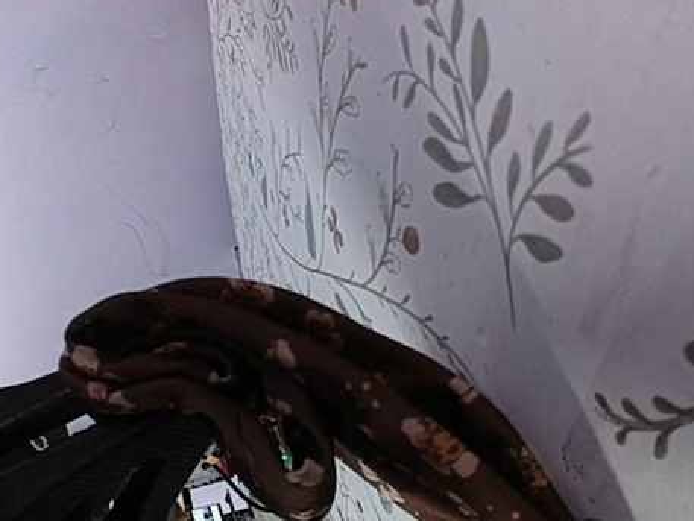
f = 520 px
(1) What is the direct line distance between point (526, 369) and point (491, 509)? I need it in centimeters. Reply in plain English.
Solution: Going straight from point (526, 369) to point (491, 509) covers 2.1 cm.
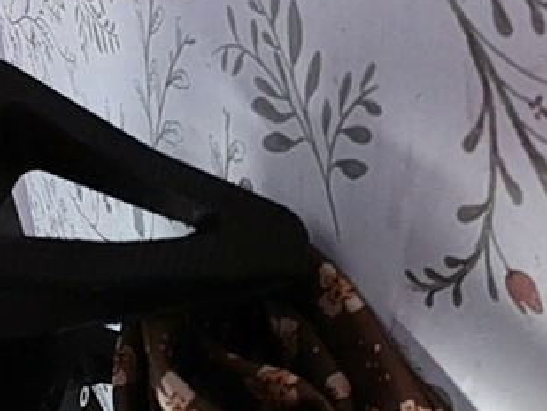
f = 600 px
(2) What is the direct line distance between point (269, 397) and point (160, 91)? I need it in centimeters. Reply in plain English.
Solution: Going straight from point (269, 397) to point (160, 91) covers 10.2 cm.
